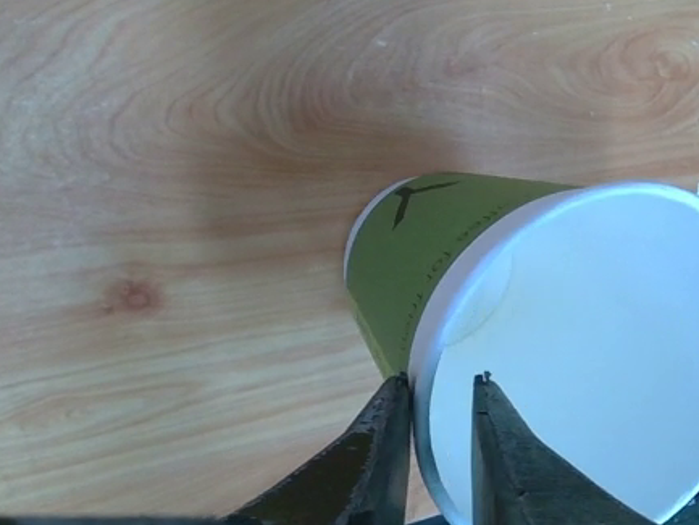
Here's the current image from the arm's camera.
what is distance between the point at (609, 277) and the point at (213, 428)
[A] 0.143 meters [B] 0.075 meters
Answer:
A
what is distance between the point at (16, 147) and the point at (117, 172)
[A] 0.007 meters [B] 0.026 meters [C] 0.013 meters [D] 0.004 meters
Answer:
B
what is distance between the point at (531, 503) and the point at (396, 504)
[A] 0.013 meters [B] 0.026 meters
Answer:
B
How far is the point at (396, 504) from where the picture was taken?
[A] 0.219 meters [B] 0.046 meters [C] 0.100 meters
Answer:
C
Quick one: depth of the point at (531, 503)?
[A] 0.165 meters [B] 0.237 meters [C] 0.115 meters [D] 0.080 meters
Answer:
D
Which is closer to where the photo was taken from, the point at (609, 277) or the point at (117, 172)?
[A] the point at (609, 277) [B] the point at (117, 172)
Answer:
A
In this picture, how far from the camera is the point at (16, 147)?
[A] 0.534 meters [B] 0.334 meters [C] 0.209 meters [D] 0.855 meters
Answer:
C
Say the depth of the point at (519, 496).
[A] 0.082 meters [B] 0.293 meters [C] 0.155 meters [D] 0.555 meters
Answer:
A
